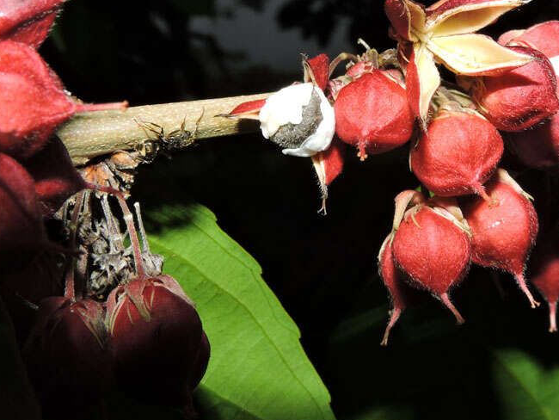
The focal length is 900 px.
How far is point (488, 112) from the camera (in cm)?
11.3
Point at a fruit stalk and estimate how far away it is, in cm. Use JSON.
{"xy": [212, 125], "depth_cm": 11.8}
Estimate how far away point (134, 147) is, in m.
0.12
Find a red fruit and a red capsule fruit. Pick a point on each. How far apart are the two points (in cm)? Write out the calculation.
Red fruit: at (25, 96), depth ≈ 9.2 cm
Red capsule fruit: at (155, 335), depth ≈ 10.4 cm
Gap in the image plane ≈ 2.9 cm
Depth gap = 10.4 − 9.2 = 1.2 cm
Distance = √(gap in the image plane² + depth gap²) = √(2.9² + 1.2²) = 3.1 cm
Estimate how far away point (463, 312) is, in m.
0.16
